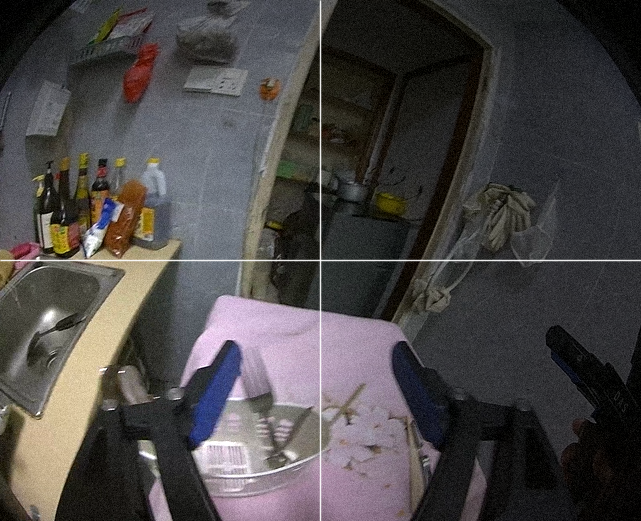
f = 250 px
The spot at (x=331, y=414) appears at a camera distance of 34 cm.
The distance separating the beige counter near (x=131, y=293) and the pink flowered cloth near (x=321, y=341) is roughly 42 cm.
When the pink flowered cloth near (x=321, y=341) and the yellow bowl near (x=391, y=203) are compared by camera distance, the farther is the yellow bowl.
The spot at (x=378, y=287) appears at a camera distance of 144 cm.
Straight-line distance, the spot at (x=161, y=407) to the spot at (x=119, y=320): 42 cm.
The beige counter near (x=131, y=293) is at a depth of 41 cm.
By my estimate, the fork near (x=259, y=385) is 20 cm from the camera.
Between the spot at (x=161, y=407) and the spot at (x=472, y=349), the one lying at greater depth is the spot at (x=472, y=349).
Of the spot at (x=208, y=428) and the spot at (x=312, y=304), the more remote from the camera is the spot at (x=312, y=304).
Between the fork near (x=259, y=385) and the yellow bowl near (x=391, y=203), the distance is 132 cm.
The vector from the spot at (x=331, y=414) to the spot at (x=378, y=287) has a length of 117 cm.
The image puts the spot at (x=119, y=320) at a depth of 34 cm.
